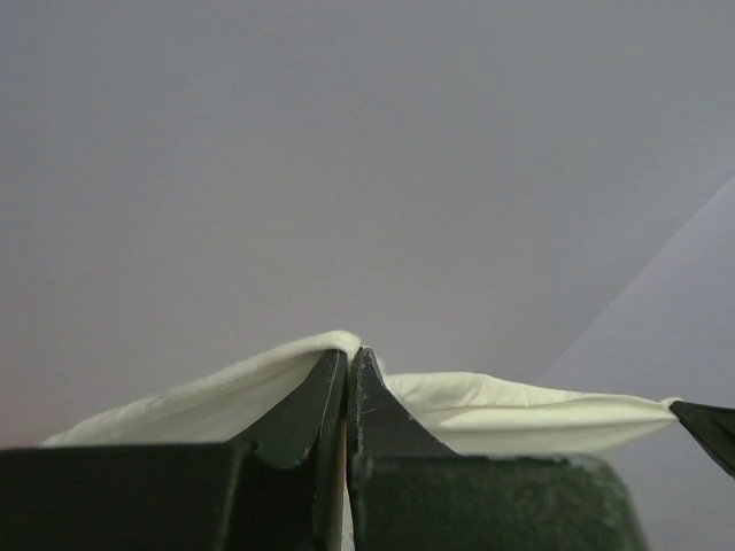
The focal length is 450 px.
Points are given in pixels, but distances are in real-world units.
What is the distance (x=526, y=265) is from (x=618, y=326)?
41.2 centimetres

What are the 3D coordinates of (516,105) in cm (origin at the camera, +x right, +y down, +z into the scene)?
(13.6, -16.8, 43.0)

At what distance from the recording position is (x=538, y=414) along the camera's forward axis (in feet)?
0.761

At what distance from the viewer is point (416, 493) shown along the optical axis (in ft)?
0.105

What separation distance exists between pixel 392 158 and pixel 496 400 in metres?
0.257

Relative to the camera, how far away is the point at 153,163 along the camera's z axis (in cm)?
34.0

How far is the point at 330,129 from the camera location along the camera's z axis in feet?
1.223

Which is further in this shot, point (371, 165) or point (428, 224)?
point (428, 224)

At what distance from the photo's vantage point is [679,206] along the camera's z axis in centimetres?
71.4

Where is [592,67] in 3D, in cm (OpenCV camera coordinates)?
(22.1, -21.6, 45.1)

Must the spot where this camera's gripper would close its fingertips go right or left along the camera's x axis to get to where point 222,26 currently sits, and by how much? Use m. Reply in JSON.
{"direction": "left", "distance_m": 0.097}

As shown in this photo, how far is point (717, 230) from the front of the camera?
2.657 ft

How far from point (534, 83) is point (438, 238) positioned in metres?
0.181

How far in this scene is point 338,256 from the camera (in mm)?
457

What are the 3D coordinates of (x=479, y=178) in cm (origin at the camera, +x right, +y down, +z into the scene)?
(10.9, -10.5, 46.8)

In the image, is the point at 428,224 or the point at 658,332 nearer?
the point at 428,224

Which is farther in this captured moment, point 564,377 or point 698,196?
point 564,377

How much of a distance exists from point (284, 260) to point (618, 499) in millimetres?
417

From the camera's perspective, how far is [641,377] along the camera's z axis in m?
0.869

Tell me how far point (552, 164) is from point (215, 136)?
0.366 m

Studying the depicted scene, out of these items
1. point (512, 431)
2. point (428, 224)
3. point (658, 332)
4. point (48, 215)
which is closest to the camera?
point (512, 431)

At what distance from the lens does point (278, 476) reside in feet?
0.138

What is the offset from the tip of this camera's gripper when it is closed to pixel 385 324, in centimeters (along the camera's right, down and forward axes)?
(2.1, 3.3, 42.0)

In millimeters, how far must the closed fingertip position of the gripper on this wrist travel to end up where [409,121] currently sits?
300

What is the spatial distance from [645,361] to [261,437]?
0.972 m

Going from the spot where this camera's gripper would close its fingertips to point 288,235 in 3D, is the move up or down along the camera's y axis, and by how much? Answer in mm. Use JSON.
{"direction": "up", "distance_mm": 65}

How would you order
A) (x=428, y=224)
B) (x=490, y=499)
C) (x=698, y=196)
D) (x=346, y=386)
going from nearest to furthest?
(x=490, y=499) → (x=346, y=386) → (x=428, y=224) → (x=698, y=196)
